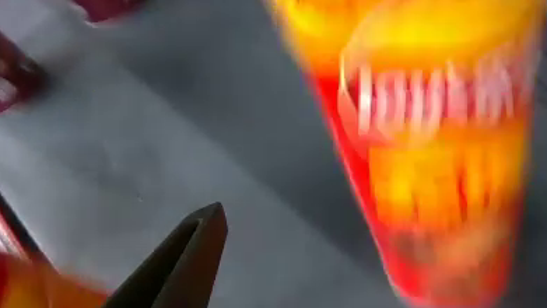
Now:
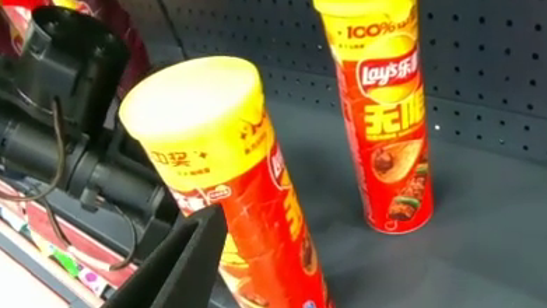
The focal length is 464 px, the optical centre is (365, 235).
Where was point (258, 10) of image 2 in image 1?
out of view
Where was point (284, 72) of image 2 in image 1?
out of view
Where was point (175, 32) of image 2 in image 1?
out of view
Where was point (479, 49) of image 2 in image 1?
out of view
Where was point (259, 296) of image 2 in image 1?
out of view
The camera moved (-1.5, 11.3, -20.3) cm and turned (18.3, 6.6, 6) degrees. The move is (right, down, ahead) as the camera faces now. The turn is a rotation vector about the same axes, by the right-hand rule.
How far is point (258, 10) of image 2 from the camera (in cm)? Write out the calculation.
In image 1: out of view, so can't triangulate
Depth ≈ 56.3 cm
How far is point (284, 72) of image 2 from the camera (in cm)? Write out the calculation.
In image 1: out of view, so can't triangulate
Depth ≈ 61.0 cm
